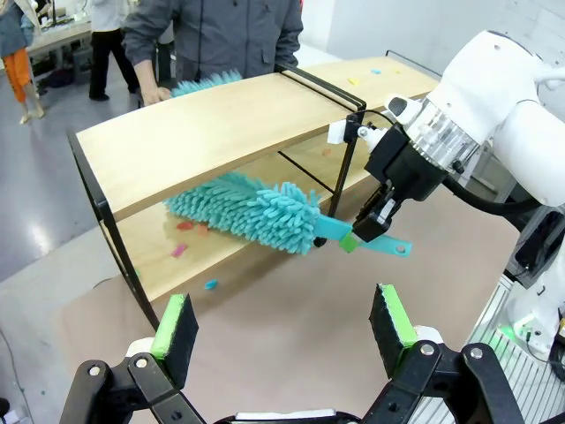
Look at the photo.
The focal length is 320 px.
- What's the 3D distance the desk at x=292, y=299 to point x=222, y=373?
[1] 9.7 cm
[2] 2.1 cm
[3] 4.6 cm
[4] 20.5 cm
- 4
- Which object has the greater depth, the shelves at x=202, y=132 or the desk at x=292, y=299?
[1] the desk
[2] the shelves
- 1
- Please report the distance between the lens and the person at x=221, y=32.
[1] 40.1 cm
[2] 82.2 cm
- 2
- I'd like the distance from the camera to point x=222, y=373.
[1] 155.7 cm
[2] 29.4 cm
[3] 89.3 cm
[4] 51.2 cm
- 4
- Depth check: is point x=447, y=170 in front of point x=93, y=310 from the camera's point of view?
[1] Yes
[2] No
- 1
- Please identify which of point x=307, y=83 and point x=36, y=26 is nearest the camera.
[1] point x=307, y=83
[2] point x=36, y=26
- 1
